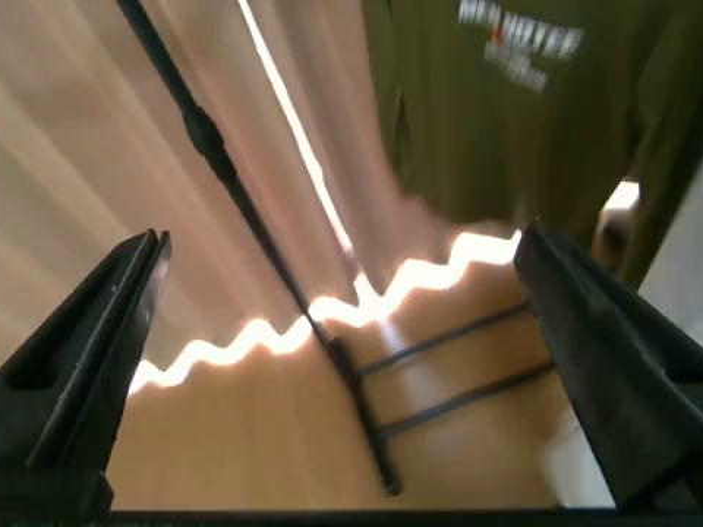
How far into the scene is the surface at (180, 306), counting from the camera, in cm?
105.0

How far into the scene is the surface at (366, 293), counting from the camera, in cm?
115.0

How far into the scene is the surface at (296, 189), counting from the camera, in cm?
87.4

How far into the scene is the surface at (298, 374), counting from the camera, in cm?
119.3

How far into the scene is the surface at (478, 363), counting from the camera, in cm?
108.5

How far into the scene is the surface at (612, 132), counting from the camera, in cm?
51.4

